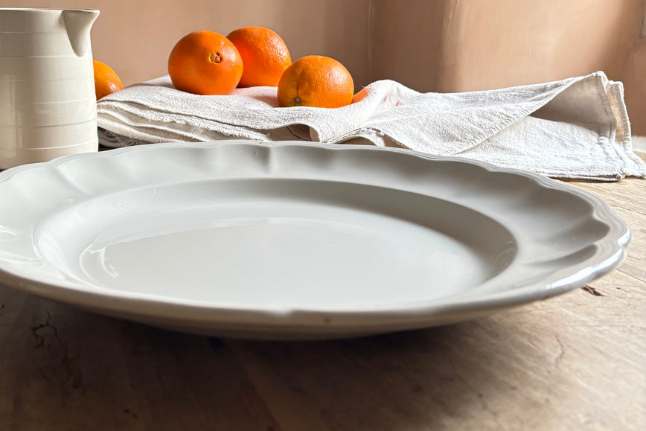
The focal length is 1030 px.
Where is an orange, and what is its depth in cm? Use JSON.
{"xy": [205, 64], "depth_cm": 109.4}
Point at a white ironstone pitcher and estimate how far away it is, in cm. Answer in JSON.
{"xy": [31, 82], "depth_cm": 88.2}
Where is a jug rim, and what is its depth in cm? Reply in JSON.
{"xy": [39, 9], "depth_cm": 94.2}
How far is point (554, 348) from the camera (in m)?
0.600
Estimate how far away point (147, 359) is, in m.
0.580
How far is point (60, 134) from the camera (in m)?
0.895
